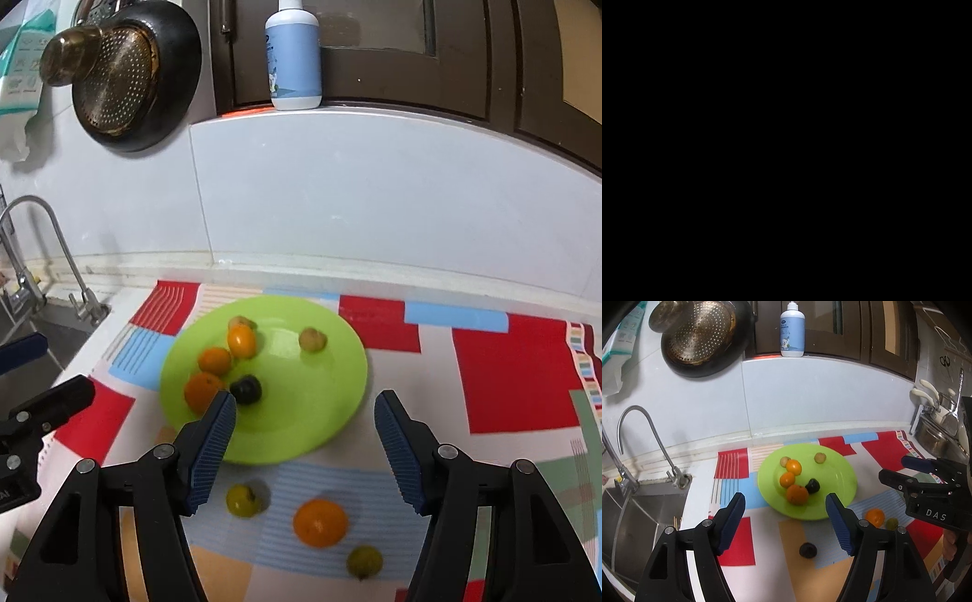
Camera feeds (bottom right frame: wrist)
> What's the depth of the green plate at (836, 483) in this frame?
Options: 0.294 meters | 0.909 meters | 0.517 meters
0.294 meters
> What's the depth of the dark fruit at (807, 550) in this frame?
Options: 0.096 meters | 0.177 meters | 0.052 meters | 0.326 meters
0.177 meters
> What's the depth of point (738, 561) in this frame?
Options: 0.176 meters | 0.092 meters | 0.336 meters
0.176 meters
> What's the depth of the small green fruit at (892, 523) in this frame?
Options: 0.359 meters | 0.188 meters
0.188 meters
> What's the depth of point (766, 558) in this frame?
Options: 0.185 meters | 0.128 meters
0.185 meters
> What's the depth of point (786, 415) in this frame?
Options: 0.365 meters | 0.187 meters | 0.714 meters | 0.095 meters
0.365 meters
